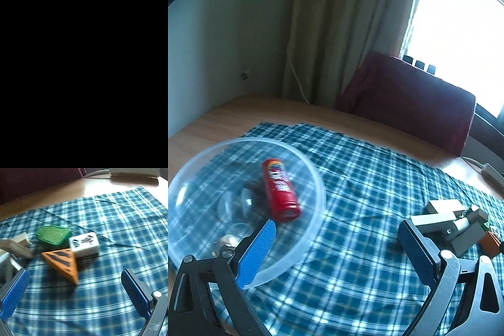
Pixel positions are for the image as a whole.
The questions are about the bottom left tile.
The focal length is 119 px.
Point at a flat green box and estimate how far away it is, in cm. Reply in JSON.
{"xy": [54, 236], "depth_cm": 18.7}
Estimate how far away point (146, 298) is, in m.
0.061
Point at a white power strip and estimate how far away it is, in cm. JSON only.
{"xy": [134, 170], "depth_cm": 32.6}
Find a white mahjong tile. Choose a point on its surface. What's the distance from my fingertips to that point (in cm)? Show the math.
Where the fingertips would meet: at (77, 267), depth ≈ 12.9 cm
White mahjong tile: at (84, 245), depth ≈ 16.3 cm
Ahead = object depth - fingertip depth = 16.3 - 12.9 = 3.4 cm
Right of the fingertips ≈ 1.1 cm
Down from the fingertips ≈ -2.3 cm
Total distance = √(ahead² + right² + down²) = √(3.4² + 1.1² + (-2.3)²) = 4.2 cm
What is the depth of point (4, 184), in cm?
46.9
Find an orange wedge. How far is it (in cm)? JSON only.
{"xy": [63, 265], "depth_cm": 13.5}
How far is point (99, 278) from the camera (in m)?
0.143
